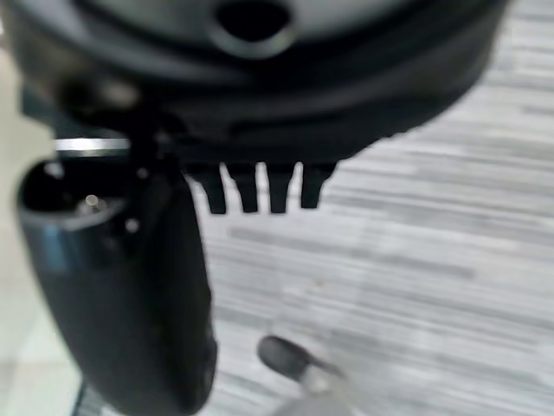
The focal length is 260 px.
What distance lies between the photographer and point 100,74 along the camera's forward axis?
1.86 inches

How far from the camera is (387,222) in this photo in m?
0.621

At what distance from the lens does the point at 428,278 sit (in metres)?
0.582

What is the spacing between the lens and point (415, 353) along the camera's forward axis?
0.558 metres

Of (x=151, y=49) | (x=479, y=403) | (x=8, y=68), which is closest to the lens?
(x=151, y=49)

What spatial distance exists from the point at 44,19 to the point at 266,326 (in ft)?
2.143

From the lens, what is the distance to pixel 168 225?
0.234 ft

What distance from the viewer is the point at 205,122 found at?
0.060m

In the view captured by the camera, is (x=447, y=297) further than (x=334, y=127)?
Yes

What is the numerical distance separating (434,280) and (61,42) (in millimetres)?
683

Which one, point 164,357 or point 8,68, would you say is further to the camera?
point 8,68

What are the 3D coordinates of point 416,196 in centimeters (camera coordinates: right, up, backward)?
(33.5, 4.8, -62.2)

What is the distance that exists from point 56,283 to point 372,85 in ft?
0.261

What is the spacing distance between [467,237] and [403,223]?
0.445 ft

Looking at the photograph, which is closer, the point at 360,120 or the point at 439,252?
the point at 360,120

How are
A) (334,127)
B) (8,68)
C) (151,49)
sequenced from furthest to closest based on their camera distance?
(8,68) → (334,127) → (151,49)

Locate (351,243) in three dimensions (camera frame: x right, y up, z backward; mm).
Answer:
(180, -65, -626)

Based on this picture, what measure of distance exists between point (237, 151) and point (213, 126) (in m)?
0.014

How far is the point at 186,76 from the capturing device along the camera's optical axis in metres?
0.048

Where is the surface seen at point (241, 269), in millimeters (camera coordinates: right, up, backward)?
(-87, -136, -666)

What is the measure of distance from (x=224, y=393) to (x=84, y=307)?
0.691 m

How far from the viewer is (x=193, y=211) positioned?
84mm

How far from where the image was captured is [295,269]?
63.8 cm
